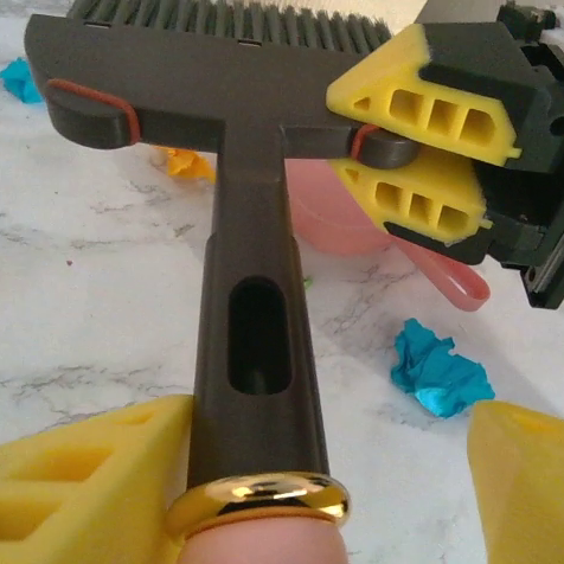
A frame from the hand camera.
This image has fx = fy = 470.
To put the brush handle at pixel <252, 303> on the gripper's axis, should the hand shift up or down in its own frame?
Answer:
Up.
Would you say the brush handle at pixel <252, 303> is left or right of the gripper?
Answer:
Left.
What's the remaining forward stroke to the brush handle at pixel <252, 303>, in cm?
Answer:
About 1.2 centimeters.
